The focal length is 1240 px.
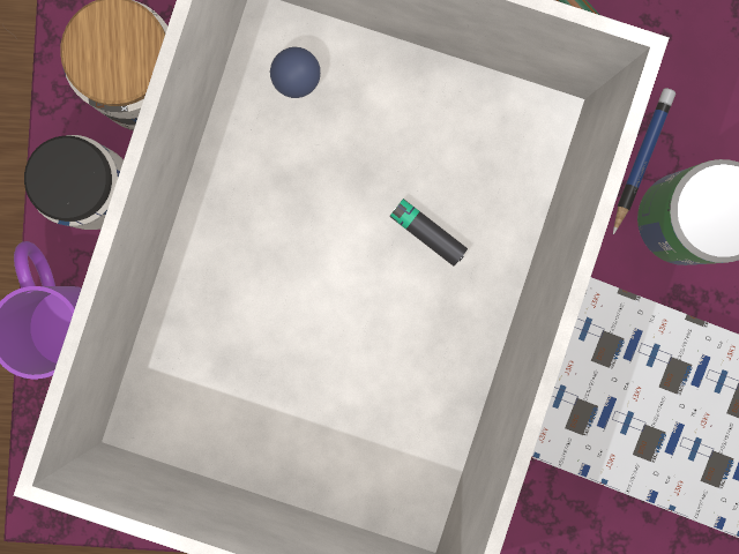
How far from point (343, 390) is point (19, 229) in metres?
0.767

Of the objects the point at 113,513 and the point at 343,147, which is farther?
the point at 343,147

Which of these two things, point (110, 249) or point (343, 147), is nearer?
point (110, 249)

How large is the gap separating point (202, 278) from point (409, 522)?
255 millimetres

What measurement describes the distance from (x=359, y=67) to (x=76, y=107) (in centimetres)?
23.0

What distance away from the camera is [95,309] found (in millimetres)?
788

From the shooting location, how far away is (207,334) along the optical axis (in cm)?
98.9

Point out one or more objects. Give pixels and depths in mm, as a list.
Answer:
- book (676, 411): 973 mm
- mug (31, 319): 986 mm
- pen (643, 155): 988 mm
- ball (295, 72): 952 mm

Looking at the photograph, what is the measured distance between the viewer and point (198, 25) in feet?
2.692

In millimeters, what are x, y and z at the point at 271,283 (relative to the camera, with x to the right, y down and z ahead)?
(-78, 5, 990)

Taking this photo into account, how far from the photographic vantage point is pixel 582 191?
856mm

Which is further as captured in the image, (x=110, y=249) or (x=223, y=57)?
(x=223, y=57)

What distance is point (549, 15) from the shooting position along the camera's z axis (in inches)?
30.72

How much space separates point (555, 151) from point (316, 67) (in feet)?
0.664

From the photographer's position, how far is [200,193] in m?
0.990

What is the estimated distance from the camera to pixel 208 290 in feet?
3.245

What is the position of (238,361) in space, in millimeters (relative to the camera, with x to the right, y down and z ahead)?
(-105, 68, 989)

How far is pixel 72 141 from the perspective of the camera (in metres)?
0.897
